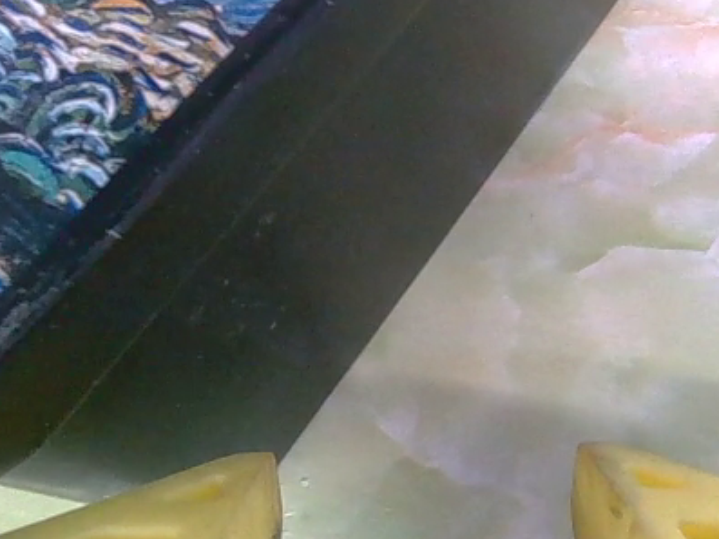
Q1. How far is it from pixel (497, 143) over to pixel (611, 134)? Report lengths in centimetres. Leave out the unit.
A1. 2.8

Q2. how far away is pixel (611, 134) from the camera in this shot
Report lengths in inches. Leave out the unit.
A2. 6.0

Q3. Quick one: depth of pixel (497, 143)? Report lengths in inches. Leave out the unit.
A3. 5.8

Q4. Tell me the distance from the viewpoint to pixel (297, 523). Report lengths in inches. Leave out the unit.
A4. 5.3

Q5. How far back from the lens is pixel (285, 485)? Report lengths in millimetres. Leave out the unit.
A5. 138

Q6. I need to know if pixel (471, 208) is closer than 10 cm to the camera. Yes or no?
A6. no

